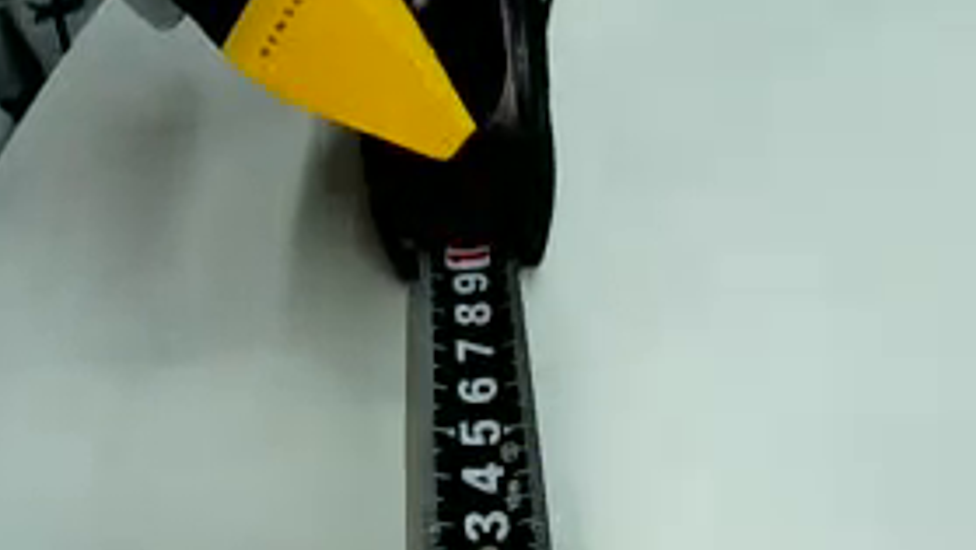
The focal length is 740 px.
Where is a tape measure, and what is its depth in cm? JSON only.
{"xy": [484, 537], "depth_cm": 11.6}
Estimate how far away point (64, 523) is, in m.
0.140
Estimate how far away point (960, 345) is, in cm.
16.0
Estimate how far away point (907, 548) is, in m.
0.128
